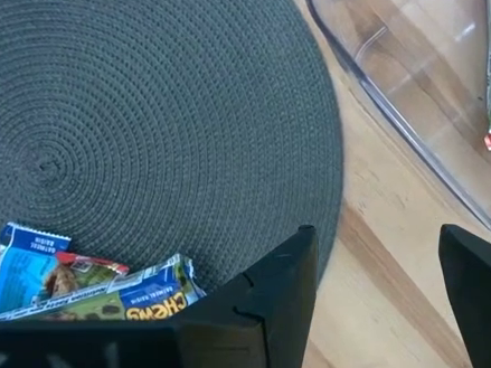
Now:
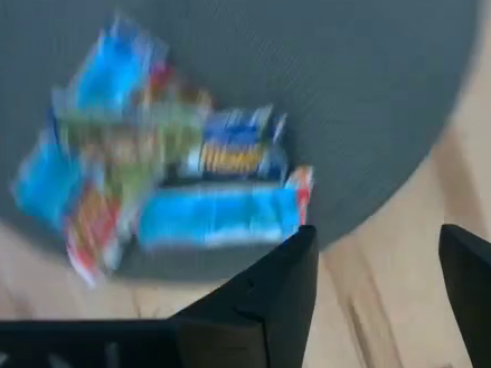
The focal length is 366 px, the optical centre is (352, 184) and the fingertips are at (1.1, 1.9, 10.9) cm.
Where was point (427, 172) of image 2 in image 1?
[342, 255]
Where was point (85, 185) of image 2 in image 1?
out of view
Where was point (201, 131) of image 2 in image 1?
[120, 299]
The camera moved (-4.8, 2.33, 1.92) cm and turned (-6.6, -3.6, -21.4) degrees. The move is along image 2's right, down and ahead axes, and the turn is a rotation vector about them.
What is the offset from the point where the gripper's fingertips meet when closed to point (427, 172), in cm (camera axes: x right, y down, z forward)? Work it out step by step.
Same point in image 1: (342, 255)
Lens distortion: small
Without the rotation = (342, 255) rotated by (6.6, 3.6, 21.4) degrees = (347, 209)
Parallax in x = 347 − 427 = -80 px
Pixels from centre = 347 − 352 = -5 px
Depth = (focal length × move right − pixels from centre × move ahead) / parallax = (366 × (-4.8) − (-5) × 1.92) / (-80) = (-1756.8 − (-9.6)) / (-80) = -1747.2 / (-80) = 21.8 cm
Right of the camera = (x − centre x) × depth / focal length = (427 − 352) × 21.8 / 366 = 4.5 cm
Down from the camera = (y − centre y) × depth / focal length = (172 − 184) × 21.8 / 366 = -0.7 cm
From the fingertips = (right, down, depth) − fingertips = (4.5, -0.7, 21.8) − (1.1, 1.9, 10.9) = (3.4, -2.6, 10.9) cm
Is that point where the fingertips would close? no
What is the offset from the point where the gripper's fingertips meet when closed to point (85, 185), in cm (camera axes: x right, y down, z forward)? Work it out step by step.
Same point in image 1: out of view, so can't triangulate
Estimated depth ≈ 21.1 cm
Right of the camera ≈ -15.6 cm
Down from the camera ≈ 0.0 cm
From the fingertips = (right, down, depth) − fingertips = (-15.6, 0.0, 21.1) − (1.1, 1.9, 10.9) = (-16.7, -1.9, 10.2) cm
Is that point where the fingertips would close? no
